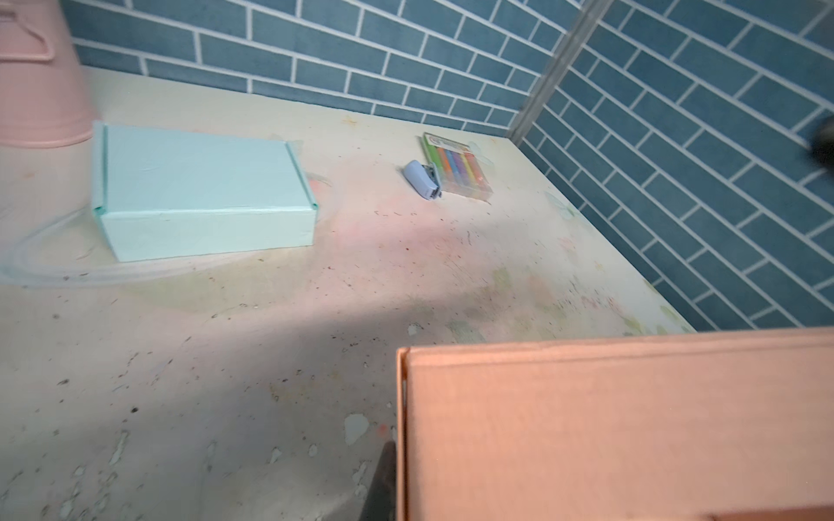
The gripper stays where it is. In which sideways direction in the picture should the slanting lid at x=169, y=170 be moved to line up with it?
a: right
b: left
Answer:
a
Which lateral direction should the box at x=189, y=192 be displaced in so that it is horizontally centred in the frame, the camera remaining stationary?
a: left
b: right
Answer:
b
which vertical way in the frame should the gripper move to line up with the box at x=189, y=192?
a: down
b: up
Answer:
b
